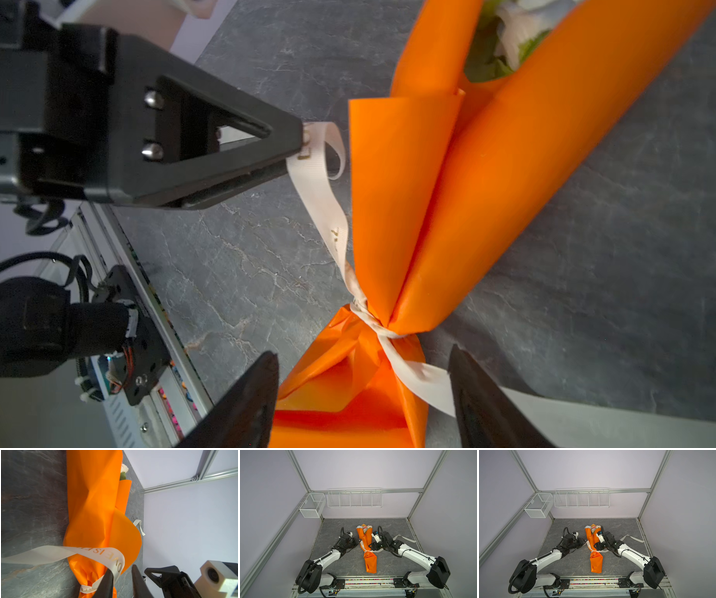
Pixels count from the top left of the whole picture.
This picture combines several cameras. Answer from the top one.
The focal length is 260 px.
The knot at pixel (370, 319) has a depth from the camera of 7.5 inches.
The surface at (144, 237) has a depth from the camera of 16.9 inches.
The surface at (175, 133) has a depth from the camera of 4.9 inches.
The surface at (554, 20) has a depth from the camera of 6.8 inches.
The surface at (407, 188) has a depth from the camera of 5.6 inches.
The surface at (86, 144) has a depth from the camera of 4.3 inches.
